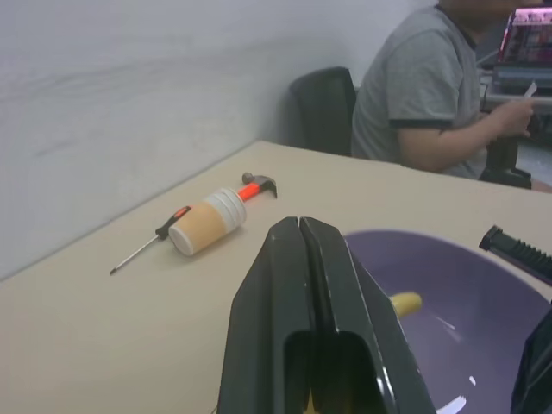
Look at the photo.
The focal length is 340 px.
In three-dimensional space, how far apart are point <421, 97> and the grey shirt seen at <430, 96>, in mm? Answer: roughly 21 mm
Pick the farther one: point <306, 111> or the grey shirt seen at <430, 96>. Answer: I think point <306, 111>.
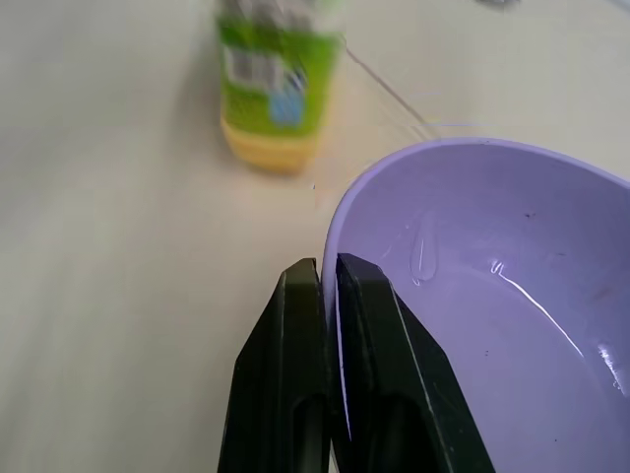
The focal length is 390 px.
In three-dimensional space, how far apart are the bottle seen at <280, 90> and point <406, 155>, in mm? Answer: roughly 86 mm
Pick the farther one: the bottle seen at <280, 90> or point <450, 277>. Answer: I think the bottle seen at <280, 90>.
